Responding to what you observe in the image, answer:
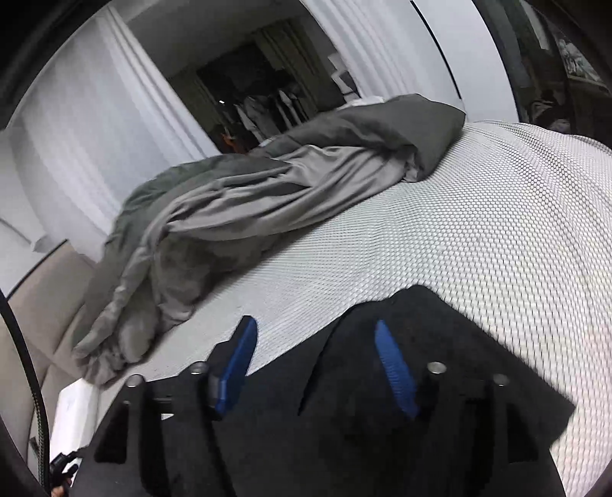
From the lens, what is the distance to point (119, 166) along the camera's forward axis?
108.3 cm

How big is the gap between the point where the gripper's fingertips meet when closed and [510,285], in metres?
0.239

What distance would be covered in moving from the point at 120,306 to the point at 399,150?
0.770 meters

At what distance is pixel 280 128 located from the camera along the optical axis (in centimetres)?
279.8

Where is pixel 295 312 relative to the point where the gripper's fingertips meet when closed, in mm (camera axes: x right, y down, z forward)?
(-24, 44, 241)

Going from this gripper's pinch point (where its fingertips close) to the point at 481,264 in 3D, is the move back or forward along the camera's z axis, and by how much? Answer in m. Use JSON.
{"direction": "forward", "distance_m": 0.113}

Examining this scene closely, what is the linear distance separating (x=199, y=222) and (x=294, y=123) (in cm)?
298.1

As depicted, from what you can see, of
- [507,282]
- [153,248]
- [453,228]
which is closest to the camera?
[507,282]

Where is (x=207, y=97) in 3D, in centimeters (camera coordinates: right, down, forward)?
(-132.5, -211.8, 228.4)

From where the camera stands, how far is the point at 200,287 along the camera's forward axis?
56.4cm

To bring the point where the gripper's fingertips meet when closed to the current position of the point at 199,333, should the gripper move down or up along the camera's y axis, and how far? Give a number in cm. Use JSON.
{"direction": "down", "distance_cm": 12.3}

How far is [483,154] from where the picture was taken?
37.7cm

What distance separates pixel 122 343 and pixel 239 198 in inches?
20.70

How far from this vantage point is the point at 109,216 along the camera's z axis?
1.202 m

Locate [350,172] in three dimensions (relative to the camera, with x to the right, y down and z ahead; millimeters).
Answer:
(90, -202, 501)

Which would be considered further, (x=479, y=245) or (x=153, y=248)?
(x=153, y=248)

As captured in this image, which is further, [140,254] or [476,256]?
[140,254]

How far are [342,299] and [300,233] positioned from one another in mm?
254

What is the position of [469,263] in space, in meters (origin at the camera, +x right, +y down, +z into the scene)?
(0.204, 0.003, 0.255)

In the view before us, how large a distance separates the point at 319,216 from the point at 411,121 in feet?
1.024

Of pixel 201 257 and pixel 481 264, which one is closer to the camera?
pixel 481 264

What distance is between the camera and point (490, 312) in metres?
0.197

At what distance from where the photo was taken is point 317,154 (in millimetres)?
529

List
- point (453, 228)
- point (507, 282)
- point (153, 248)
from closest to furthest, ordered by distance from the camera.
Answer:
point (507, 282)
point (453, 228)
point (153, 248)

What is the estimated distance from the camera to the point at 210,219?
42.9 centimetres

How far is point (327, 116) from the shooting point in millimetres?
523

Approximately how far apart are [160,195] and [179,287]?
0.236m
